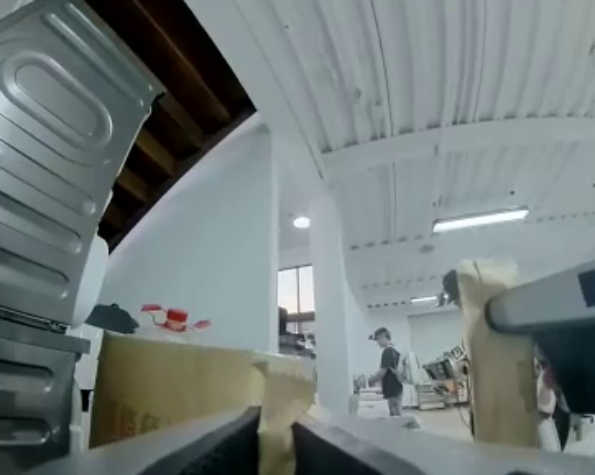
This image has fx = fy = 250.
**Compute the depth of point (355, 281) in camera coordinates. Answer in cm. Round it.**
Estimated at 450 cm.

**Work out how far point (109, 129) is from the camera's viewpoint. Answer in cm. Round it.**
Maybe 52 cm.

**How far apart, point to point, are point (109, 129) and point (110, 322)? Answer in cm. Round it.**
I get 88 cm.

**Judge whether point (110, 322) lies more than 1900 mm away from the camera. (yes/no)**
no

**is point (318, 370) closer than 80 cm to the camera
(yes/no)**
no

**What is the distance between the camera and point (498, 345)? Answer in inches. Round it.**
It's 5 in away.

